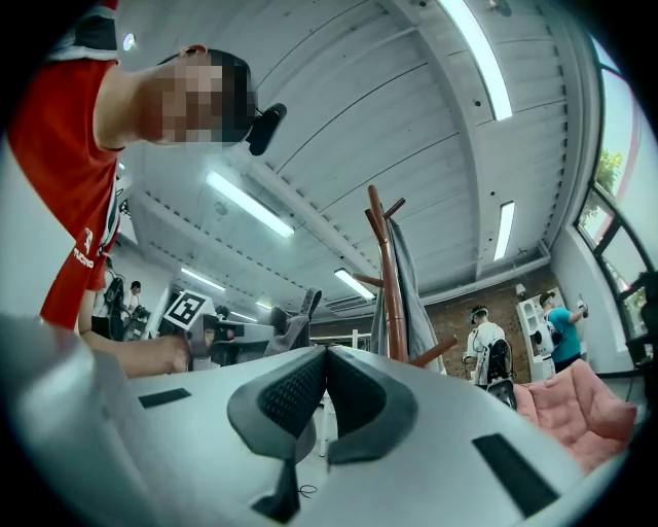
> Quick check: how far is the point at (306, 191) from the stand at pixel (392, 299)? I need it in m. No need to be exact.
1.8 metres.
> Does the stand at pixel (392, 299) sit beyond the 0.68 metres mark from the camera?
No.
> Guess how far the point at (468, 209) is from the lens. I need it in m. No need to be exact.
1.7 metres.
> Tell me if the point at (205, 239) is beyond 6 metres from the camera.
No.
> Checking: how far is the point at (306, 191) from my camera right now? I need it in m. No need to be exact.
1.8 metres.
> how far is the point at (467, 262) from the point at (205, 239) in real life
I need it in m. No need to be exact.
5.2 metres.
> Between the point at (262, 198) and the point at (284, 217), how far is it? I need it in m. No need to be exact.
0.4 metres.
